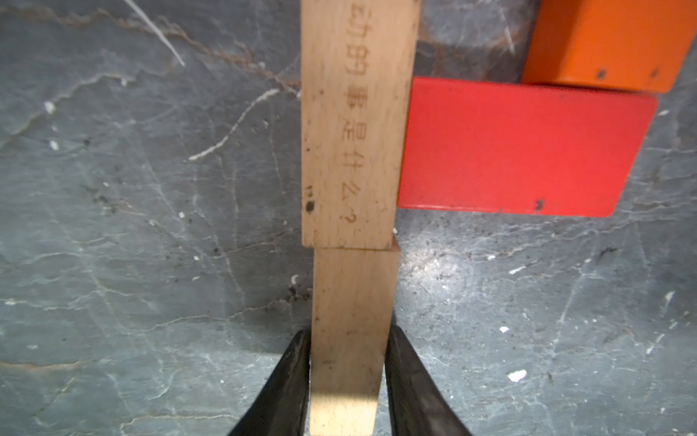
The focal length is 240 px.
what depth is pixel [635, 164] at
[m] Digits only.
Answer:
0.078
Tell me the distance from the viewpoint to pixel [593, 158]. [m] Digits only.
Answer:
0.061
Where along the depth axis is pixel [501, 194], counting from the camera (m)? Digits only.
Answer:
0.063
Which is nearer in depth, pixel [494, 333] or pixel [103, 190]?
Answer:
pixel [103, 190]
